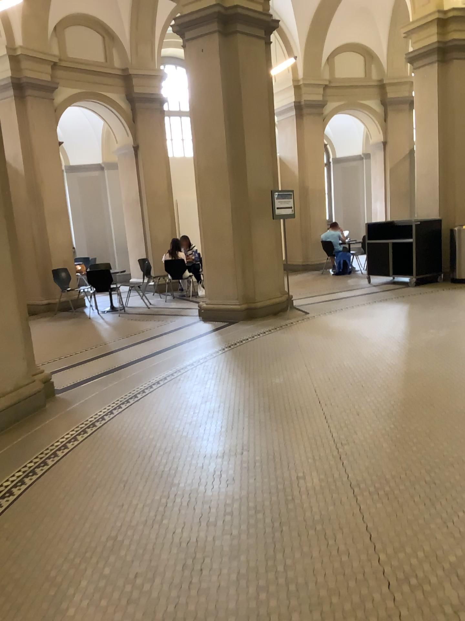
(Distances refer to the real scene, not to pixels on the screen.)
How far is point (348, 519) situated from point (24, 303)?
10.9 ft

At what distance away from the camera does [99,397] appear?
4.51 metres

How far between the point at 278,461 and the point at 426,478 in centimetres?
83

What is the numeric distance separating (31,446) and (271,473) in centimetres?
175

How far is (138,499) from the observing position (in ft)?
9.18

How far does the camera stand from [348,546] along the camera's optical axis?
2279mm

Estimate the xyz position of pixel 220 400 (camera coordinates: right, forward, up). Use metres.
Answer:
(-0.11, 4.25, -0.75)

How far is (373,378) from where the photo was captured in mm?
4488

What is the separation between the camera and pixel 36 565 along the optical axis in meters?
2.31

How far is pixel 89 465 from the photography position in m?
3.24

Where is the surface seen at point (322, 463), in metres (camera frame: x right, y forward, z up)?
(0.52, 3.04, -0.91)

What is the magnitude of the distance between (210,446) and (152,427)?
1.93 ft

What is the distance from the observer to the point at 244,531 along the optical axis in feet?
8.03

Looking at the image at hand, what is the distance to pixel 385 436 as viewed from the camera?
131 inches

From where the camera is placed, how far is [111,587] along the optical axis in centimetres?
213

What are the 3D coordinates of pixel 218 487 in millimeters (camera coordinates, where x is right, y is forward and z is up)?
(-86, 2865, -988)

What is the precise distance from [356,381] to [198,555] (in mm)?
2521
